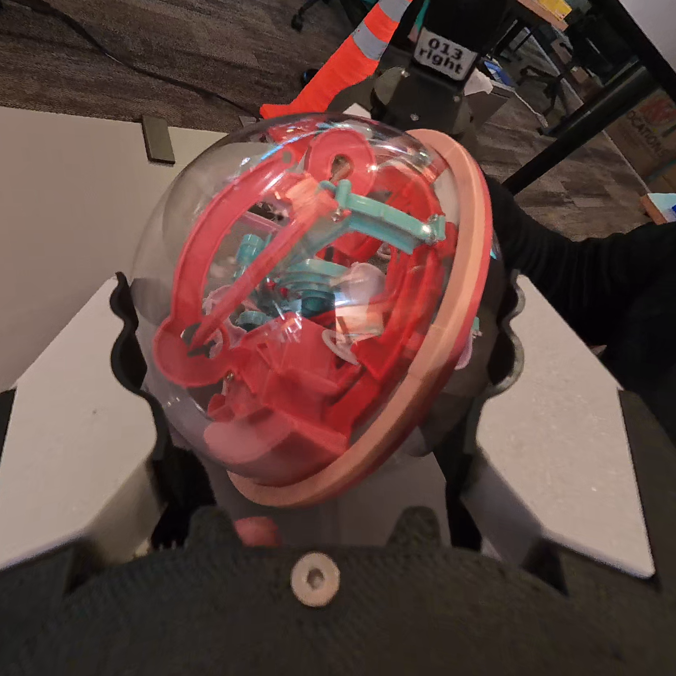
viewer distance to the spot at pixel (524, 140)	307 cm
the spot at pixel (439, 170) range from camera	13 cm
farther of the spot at pixel (294, 22) and the spot at pixel (187, 672)	The spot at pixel (294, 22)
the spot at pixel (381, 168) distance to camera	13 cm
Euclidean the spot at pixel (439, 170)–the spot at pixel (381, 168)	2 cm
true distance the spot at pixel (524, 140) to the spot at pixel (294, 22)	208 cm
